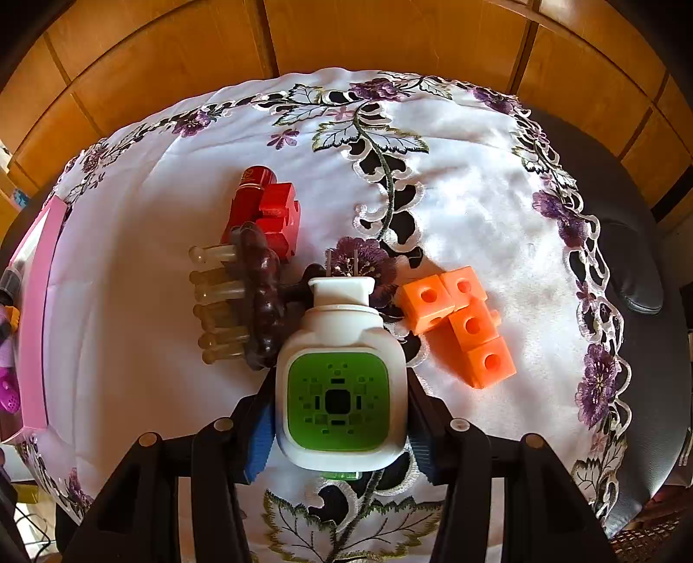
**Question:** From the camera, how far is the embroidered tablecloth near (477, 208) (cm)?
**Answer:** Depth: 16.2 cm.

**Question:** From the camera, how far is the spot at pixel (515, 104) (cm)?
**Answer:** Depth: 21.9 cm.

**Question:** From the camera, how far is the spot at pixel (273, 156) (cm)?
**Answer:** Depth: 18.8 cm.

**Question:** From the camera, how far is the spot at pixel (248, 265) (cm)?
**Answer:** Depth: 9.4 cm.

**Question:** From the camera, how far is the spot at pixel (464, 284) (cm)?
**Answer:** Depth: 12.2 cm.

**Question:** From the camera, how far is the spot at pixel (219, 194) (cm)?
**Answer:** Depth: 17.7 cm.

